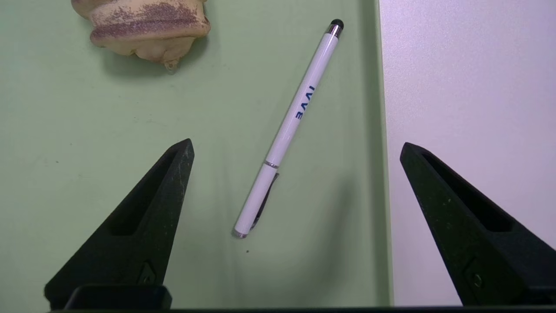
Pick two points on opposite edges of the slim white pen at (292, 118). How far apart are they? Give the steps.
Real size ≈ 13.8 cm
Endpoints: (239, 237), (338, 19)
Size in pixels = √((338 − 239)² + (237 − 19)²) = 239 px
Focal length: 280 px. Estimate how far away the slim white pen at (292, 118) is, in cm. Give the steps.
Depth = focal length × real size / size in pixels = 280 × 13.8 / 239 = 16.2 cm
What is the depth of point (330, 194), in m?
0.173
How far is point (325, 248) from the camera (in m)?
0.175
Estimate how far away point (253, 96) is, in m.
0.166
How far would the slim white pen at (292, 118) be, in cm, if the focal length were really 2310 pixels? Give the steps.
Depth = focal length × real size / size in pixels = 2310 × 13.8 / 239 = 133.4 cm
